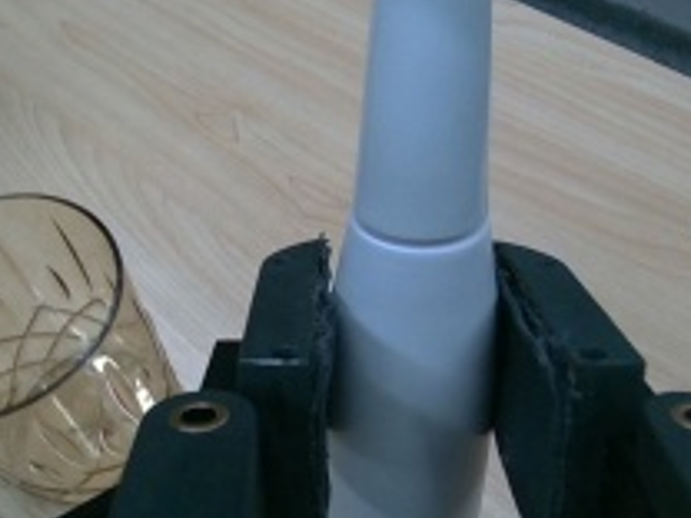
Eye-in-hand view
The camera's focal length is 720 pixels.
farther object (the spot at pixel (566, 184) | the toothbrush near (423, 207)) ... The spot at pixel (566, 184).
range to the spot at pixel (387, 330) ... 0.085 m.
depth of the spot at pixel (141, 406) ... 0.246 m.
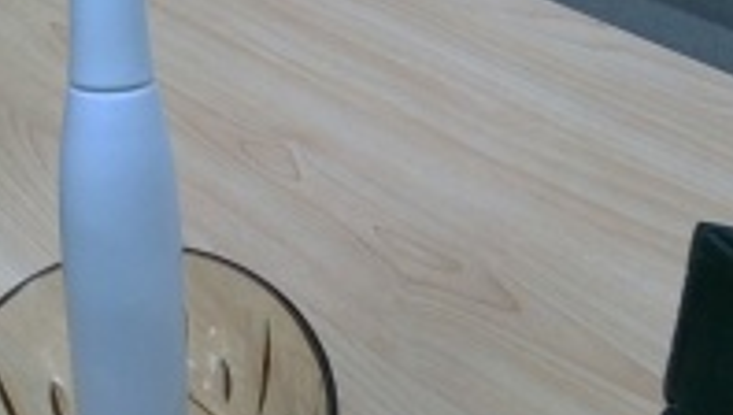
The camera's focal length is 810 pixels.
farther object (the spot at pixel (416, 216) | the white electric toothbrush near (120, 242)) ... The spot at pixel (416, 216).
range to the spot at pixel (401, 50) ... 0.390 m.
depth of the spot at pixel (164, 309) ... 0.155 m.
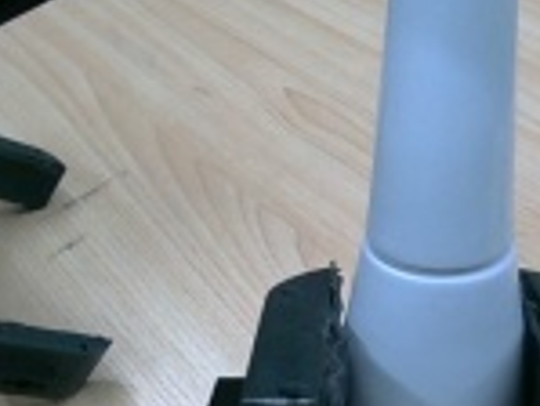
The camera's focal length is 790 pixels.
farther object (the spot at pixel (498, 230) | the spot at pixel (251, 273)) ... The spot at pixel (251, 273).
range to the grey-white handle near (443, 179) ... 0.078 m.
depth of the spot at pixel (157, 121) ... 0.355 m.
